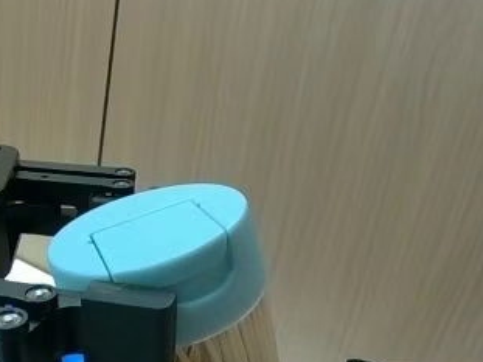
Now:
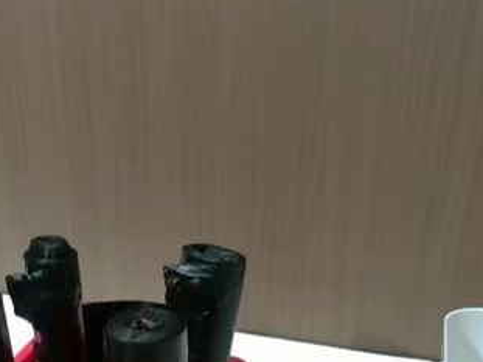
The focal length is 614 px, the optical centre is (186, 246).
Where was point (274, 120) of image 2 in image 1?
[461, 234]
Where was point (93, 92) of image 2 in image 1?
[277, 155]
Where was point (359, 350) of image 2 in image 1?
out of view
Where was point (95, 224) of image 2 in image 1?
hidden
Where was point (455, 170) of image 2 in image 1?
out of view
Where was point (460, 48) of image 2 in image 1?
out of view
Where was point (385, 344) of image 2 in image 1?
out of view
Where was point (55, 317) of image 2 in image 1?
out of view
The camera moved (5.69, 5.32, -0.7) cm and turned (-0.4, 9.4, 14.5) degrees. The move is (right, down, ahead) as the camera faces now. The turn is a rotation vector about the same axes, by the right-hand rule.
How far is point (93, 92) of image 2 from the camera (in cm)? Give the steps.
Match in image 1: (277, 155)
Lens distortion: small
Without the rotation = (277, 155) rotated by (0.4, -9.4, -14.5) degrees = (151, 144)
Parallax in x = 151 - 93 = 58 px
Pixels from centre = 151 - 186 = -35 px
Depth = (focal length · move right - pixels from centre · move ahead) / parallax = (614 · 5.69 - (-35) · (-0.7)) / 58 = (3493.66 - 24.5) / 58 = 3469.16 / 58 = 59.8 cm
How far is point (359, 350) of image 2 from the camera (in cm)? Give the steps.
Match in image 1: out of view, so can't triangulate
Depth ≈ 61.4 cm
